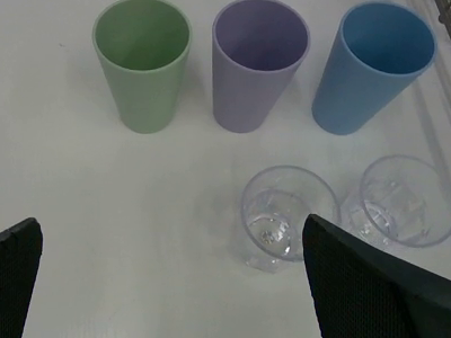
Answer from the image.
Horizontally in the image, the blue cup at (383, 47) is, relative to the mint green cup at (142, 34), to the right.
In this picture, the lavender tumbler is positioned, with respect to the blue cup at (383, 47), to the left.
